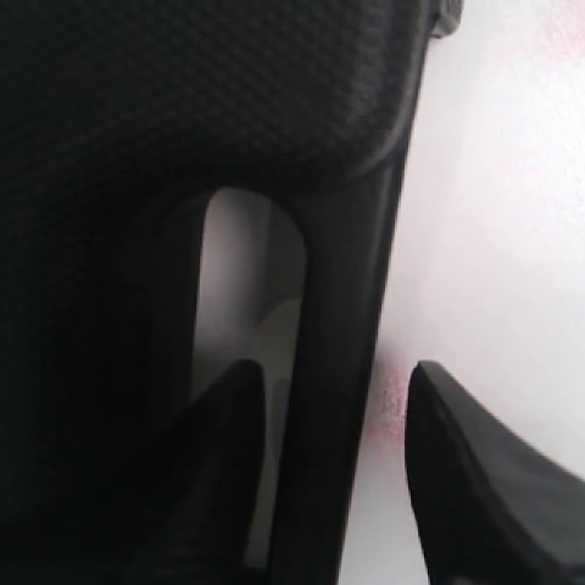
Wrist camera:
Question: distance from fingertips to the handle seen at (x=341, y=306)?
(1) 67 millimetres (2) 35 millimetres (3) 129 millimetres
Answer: 2

